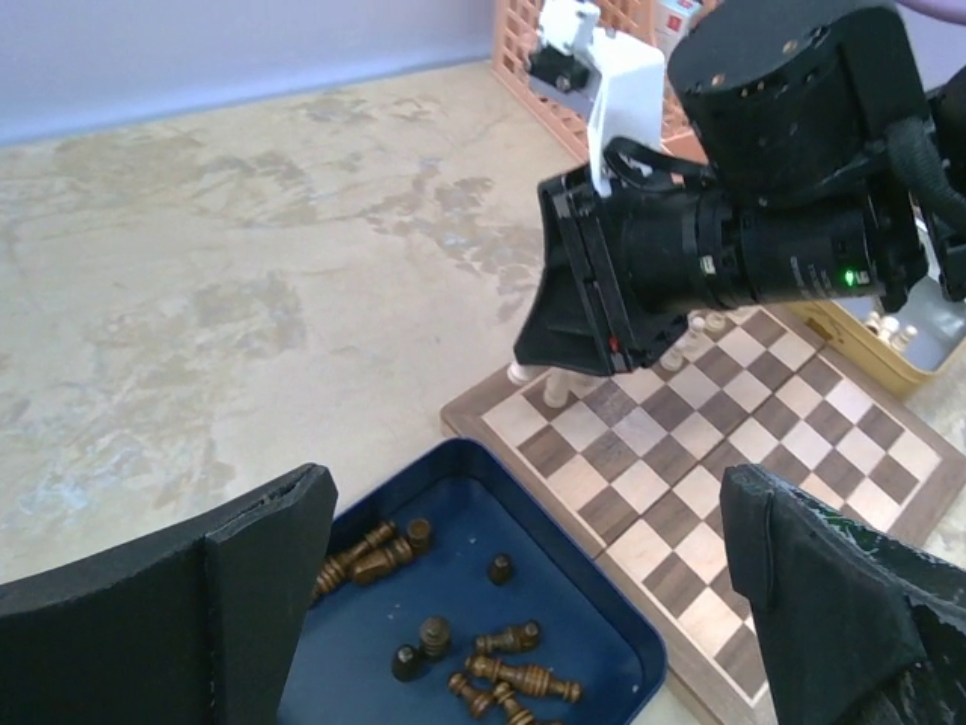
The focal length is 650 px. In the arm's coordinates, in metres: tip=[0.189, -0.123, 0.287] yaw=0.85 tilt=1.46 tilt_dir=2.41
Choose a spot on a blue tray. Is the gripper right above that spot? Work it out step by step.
Blue tray: pixel (601, 650)
Going straight down, the gripper lands at: (483, 692)
Error right in the picture: about 0.069 m
Error up in the picture: about 0.027 m
Picture right, in the arm's axes = (cos(yaw), sin(yaw)) = (cos(0.85), sin(0.85)) = (0.660, 0.751)
Picture up, in the arm's axes = (-sin(yaw), cos(yaw)) = (-0.751, 0.660)
Move = error right * picture right + error up * picture up = 0.069 * (0.660, 0.751) + 0.027 * (-0.751, 0.660) = (0.025, 0.070) m
Target = tip + move = (0.189, -0.123) + (0.025, 0.070) = (0.214, -0.053) m
Distance to move = sqrt(0.025^2 + 0.070^2) = 0.074 m
Lined up (within 0.02 m)? 0.074 >= 0.02, so no
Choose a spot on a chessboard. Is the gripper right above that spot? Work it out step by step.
Chessboard: pixel (619, 456)
Going straight down, the gripper lands at: (483, 692)
Error right in the picture: about 0.080 m
Error up in the picture: about 0.146 m
Picture right, in the arm's axes = (cos(yaw), sin(yaw)) = (cos(0.85), sin(0.85)) = (0.660, 0.751)
Picture up, in the arm's axes = (-sin(yaw), cos(yaw)) = (-0.751, 0.660)
Move = error right * picture right + error up * picture up = 0.080 * (0.660, 0.751) + 0.146 * (-0.751, 0.660) = (-0.057, 0.156) m
Target = tip + move = (0.189, -0.123) + (-0.057, 0.156) = (0.132, 0.033) m
Distance to move = sqrt((-0.057)^2 + 0.156^2) = 0.166 m
Lined up (within 0.02 m)? 0.166 >= 0.02, so no
